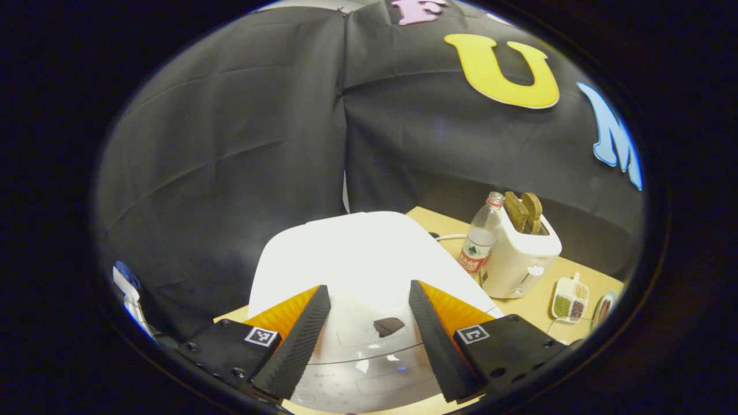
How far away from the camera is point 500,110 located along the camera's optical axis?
0.865 feet

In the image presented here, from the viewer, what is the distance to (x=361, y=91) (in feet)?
1.55

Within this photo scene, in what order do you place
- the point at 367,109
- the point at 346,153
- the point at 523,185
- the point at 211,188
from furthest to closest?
the point at 346,153 > the point at 367,109 > the point at 211,188 > the point at 523,185

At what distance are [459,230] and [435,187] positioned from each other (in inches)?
5.93

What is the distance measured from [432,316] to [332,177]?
1.760 ft

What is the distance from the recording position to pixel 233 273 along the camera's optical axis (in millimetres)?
460

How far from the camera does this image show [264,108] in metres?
0.37

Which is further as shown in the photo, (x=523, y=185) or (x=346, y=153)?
(x=346, y=153)

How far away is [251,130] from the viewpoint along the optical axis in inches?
14.73

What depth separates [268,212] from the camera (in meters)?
0.49

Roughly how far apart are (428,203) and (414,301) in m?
0.43

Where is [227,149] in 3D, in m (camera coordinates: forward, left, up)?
(0.353, 0.371, 0.184)

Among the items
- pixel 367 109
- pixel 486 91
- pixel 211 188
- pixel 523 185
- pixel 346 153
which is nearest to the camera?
pixel 486 91

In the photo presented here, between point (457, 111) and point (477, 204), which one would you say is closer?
point (457, 111)

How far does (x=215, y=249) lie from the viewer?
1.324 ft

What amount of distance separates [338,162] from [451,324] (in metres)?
0.56

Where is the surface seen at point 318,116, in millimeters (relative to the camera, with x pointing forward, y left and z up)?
(463, 147, 316)

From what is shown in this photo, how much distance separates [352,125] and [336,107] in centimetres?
9.1

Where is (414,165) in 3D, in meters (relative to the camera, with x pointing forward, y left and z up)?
(0.494, -0.130, 0.147)

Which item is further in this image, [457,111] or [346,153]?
[346,153]

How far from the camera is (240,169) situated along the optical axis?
1.299 feet

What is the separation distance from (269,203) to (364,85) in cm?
50.8

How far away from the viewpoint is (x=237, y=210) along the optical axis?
0.43 metres
